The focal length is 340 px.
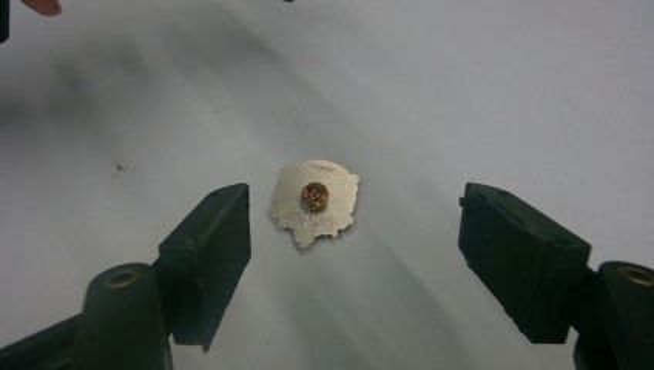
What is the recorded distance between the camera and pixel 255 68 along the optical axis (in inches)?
7.22

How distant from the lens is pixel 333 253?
0.128 metres

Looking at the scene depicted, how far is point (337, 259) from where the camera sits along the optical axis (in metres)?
0.127

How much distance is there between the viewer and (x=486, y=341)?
0.362 ft

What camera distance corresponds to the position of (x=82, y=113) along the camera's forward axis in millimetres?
168

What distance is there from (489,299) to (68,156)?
18.9 cm

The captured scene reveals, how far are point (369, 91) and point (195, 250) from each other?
0.133 m

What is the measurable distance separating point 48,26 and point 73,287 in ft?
0.585

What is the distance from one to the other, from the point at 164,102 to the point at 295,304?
0.405 feet

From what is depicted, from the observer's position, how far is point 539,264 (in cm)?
6.7

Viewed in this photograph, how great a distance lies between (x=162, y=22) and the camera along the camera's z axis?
207 millimetres

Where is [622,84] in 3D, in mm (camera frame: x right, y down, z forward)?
(153, -52, 171)

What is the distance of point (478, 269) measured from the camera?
0.089 meters

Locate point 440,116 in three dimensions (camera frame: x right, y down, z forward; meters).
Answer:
(0.056, -0.034, 0.163)

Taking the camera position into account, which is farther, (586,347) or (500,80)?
(500,80)

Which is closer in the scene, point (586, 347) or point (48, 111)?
point (586, 347)

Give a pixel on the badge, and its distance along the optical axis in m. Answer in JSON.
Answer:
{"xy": [313, 202], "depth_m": 0.135}

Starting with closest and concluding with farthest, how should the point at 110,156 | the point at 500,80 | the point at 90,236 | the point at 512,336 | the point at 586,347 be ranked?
the point at 586,347, the point at 512,336, the point at 90,236, the point at 110,156, the point at 500,80
